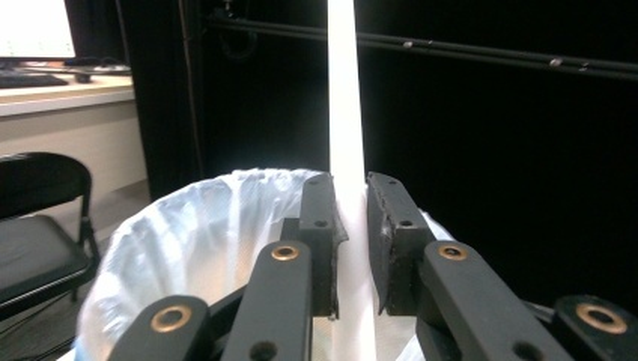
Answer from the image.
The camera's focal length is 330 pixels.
Q1. Next: the surface at (205, 200) or the surface at (462, 81), which is closer to the camera?
A1. The surface at (205, 200)

Q2. How far is the surface at (223, 75) from me, looking through this camera? [centimetres]
A2. Around 140.1 centimeters

Q3. is the surface at (146, 277) nearer to camera compared to the surface at (552, 23)
(yes/no)
A3. Yes

Q4. Which is at less depth: the surface at (112, 277) or the surface at (312, 164)?
A4. The surface at (112, 277)

